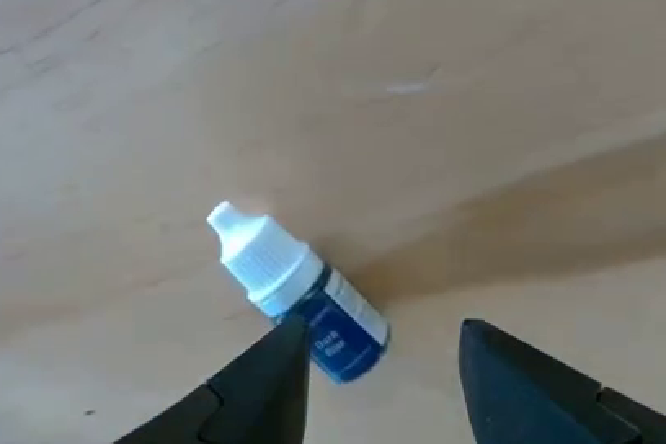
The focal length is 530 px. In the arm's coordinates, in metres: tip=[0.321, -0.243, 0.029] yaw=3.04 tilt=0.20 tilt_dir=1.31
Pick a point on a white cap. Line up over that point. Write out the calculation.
White cap: at (270, 260)
Going straight down, the gripper lands at: (389, 286)
Gap right in the image ≈ -0.026 m
Gap up in the image ≈ 0.015 m
Image right, in the arm's axes = (cos(yaw), sin(yaw)) = (cos(3.04), sin(3.04)) = (-0.995, 0.101)
Image up, in the arm's axes = (-sin(yaw), cos(yaw)) = (-0.101, -0.995)
Move = gap right * image right + gap up * image up = -0.026 * (-0.995, 0.101) + 0.015 * (-0.101, -0.995) = (0.024, -0.018) m
New position = tip + move = (0.321, -0.243) + (0.024, -0.018) = (0.345, -0.261) m
Length of the move = sqrt(0.024^2 + (-0.018)^2) = 0.030 m
Lined up before the move (within 0.02 m)? 0.030 >= 0.02, so no
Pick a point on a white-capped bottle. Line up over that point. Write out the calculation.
White-capped bottle: at (293, 283)
Going straight down, the gripper lands at: (389, 286)
Gap right in the image ≈ -0.021 m
Gap up in the image ≈ 0.011 m
Image right, in the arm's axes = (cos(yaw), sin(yaw)) = (cos(3.04), sin(3.04)) = (-0.995, 0.101)
Image up, in the arm's axes = (-sin(yaw), cos(yaw)) = (-0.101, -0.995)
Move = gap right * image right + gap up * image up = -0.021 * (-0.995, 0.101) + 0.011 * (-0.101, -0.995) = (0.020, -0.013) m
New position = tip + move = (0.321, -0.243) + (0.020, -0.013) = (0.341, -0.256) m
Length of the move = sqrt(0.020^2 + (-0.013)^2) = 0.024 m
Lined up before the move (within 0.02 m)? 0.024 >= 0.02, so no
